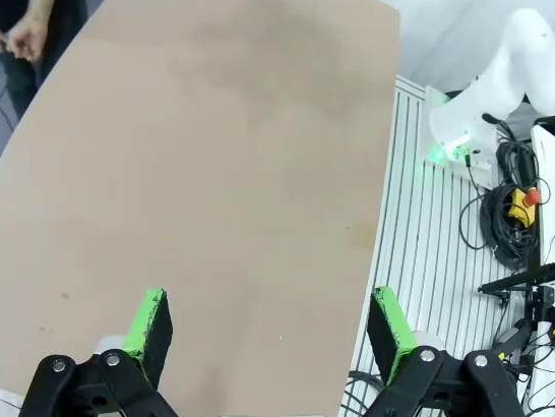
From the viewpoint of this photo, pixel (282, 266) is 523 mm away.
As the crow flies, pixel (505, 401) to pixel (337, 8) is 893 mm.
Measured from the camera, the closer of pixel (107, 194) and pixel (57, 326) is pixel (57, 326).
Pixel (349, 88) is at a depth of 687 mm.
